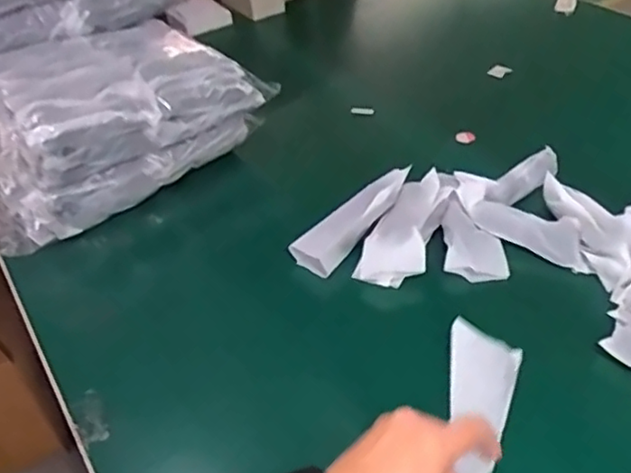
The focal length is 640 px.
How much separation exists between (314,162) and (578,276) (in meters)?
0.406

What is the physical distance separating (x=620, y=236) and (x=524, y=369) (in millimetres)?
156

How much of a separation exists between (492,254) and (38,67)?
20.53 inches

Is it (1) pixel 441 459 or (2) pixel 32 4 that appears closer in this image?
(1) pixel 441 459

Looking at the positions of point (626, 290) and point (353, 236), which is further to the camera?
point (353, 236)

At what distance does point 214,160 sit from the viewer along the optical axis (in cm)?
79.3

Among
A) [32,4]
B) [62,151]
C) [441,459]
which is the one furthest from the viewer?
[32,4]

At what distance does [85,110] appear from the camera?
0.649m

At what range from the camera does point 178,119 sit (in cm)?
70.0

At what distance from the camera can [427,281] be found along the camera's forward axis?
621 millimetres

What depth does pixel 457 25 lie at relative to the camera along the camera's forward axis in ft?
4.273

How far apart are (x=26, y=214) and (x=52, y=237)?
1.59 inches

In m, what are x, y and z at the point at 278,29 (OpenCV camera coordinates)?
(-0.067, -0.377, 1.152)

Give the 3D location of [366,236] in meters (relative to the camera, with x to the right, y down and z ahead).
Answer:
(0.053, -0.001, 0.649)

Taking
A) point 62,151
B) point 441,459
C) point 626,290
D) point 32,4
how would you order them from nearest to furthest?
1. point 441,459
2. point 626,290
3. point 62,151
4. point 32,4

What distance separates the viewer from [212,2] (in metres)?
1.109

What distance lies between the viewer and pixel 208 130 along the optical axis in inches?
29.08

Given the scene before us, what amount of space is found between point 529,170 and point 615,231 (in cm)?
12.8

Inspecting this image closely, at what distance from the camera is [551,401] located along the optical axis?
23.78 inches

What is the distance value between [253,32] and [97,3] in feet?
1.248

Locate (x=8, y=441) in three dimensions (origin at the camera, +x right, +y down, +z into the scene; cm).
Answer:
(-62.5, 41.9, 135.3)

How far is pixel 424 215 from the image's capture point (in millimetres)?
632

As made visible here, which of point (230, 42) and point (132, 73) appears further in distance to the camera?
point (230, 42)
